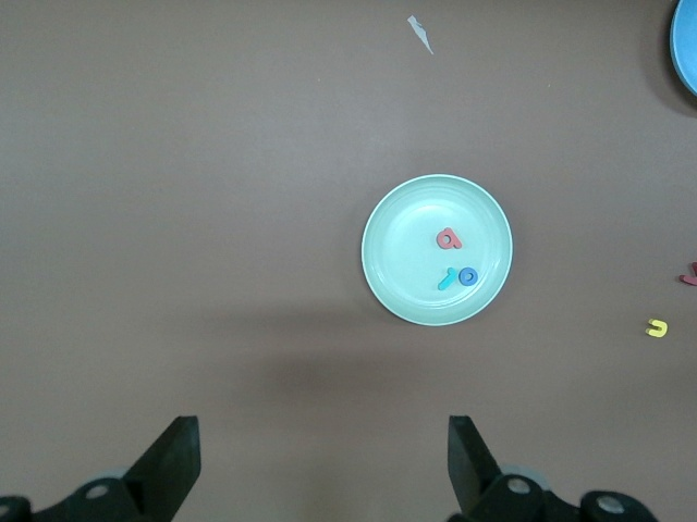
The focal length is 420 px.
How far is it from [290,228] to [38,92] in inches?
14.12

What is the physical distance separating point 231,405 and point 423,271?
1.063ft

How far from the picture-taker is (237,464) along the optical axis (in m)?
0.60

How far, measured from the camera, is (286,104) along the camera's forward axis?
541 millimetres

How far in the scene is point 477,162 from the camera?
558 millimetres

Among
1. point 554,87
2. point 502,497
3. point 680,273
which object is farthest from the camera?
point 680,273

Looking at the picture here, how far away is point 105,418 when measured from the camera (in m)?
0.58

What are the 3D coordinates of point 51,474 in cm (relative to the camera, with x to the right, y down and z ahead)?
(-42.3, 29.5, 59.0)

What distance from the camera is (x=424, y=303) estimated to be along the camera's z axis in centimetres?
56.7

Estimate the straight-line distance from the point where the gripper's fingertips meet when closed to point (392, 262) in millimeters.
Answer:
407

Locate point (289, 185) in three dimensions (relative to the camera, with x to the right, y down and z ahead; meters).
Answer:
(-0.082, -0.105, 0.554)

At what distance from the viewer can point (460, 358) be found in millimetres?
591

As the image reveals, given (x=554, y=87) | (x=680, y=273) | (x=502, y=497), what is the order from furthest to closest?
1. (x=680, y=273)
2. (x=554, y=87)
3. (x=502, y=497)

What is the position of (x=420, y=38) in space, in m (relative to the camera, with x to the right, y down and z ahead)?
(0.088, -0.291, 0.536)

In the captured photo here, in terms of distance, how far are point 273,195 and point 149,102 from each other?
0.640 feet

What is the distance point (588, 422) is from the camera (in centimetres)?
60.9

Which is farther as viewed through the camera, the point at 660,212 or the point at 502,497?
the point at 660,212

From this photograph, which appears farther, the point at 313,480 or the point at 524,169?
the point at 313,480

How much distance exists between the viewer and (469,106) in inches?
21.59

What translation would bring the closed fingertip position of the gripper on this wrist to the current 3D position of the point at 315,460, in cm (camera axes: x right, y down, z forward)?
(-4.2, 21.7, 43.7)

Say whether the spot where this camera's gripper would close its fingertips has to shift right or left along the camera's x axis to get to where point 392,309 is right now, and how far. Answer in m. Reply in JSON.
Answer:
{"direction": "right", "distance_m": 0.064}

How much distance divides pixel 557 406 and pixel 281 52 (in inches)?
24.19

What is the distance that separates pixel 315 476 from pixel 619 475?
0.45 meters

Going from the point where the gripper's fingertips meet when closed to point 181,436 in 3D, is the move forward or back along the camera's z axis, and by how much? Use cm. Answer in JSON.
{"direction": "back", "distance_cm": 3.0}

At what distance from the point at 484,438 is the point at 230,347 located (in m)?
0.38

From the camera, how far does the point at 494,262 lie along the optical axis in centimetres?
56.0
